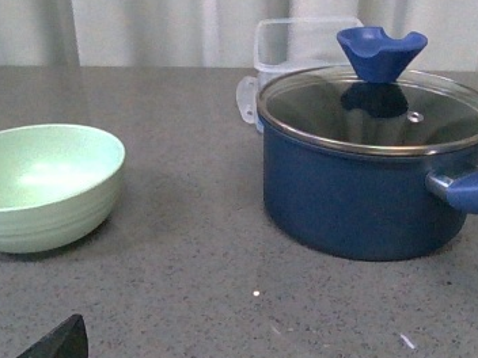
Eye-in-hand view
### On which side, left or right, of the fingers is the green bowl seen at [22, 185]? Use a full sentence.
From the hand's current position, the green bowl is to the left.

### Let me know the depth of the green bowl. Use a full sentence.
From the lens, the green bowl is about 43.8 centimeters away.

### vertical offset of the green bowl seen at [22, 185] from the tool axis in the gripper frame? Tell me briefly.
It's 13.3 centimeters down.

